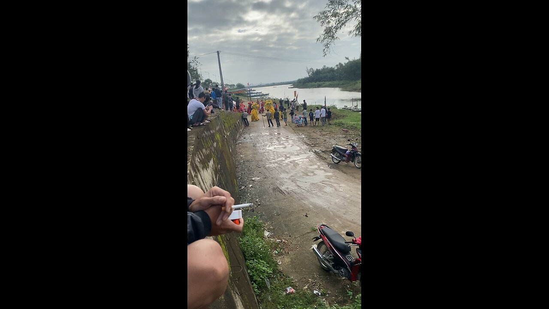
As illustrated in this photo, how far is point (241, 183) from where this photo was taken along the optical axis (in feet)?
27.2

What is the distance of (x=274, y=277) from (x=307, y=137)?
10143 mm

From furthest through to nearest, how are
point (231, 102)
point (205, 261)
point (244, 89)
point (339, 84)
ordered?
1. point (244, 89)
2. point (339, 84)
3. point (231, 102)
4. point (205, 261)

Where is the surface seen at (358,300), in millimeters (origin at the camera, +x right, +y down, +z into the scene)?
(1221, 2115, 3836)

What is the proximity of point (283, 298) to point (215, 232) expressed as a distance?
10.4 ft

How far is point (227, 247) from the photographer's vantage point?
3650 mm

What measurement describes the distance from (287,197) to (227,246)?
3595mm

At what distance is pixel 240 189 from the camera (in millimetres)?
7902

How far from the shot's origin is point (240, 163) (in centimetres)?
1019

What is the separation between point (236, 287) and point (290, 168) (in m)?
6.40

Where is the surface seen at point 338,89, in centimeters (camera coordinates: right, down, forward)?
(672, -686, 2795)

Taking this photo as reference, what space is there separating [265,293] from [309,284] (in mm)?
754

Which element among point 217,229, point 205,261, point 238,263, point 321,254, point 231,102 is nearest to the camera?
point 205,261

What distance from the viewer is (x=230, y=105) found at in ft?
61.7

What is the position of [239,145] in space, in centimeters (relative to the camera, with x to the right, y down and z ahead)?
(-170, -43, 1284)

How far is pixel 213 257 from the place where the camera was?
1054 millimetres

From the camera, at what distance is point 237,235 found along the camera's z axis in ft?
15.9

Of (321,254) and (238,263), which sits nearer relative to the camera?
(238,263)

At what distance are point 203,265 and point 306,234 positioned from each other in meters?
4.70

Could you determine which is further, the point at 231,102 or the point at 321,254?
the point at 231,102

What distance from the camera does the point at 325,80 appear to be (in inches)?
1158

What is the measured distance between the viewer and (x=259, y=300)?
12.4 ft

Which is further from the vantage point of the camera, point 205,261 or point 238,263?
point 238,263
